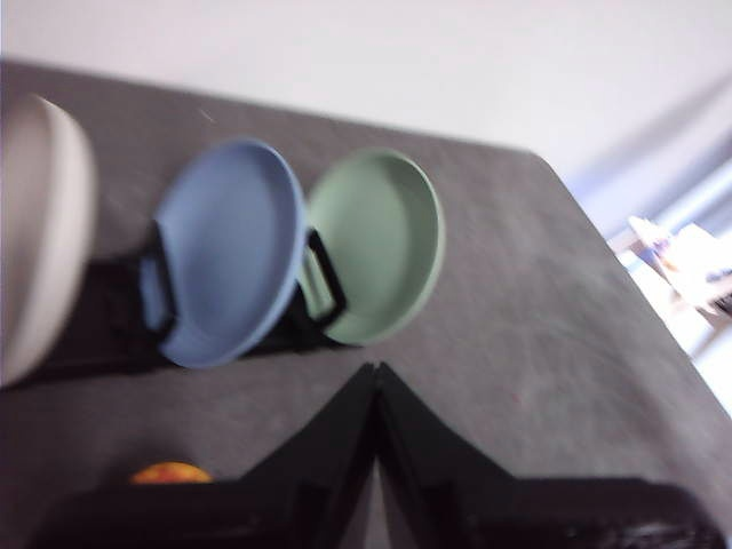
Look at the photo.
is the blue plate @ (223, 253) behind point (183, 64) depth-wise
No.

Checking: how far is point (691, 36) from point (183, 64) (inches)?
Roughly 37 in.

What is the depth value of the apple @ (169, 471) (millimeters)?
Roughly 372 mm.

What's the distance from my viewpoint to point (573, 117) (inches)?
Roughly 43 in.

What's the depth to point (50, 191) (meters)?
Roughly 0.29 m.

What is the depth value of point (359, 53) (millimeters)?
Roughly 757 mm.

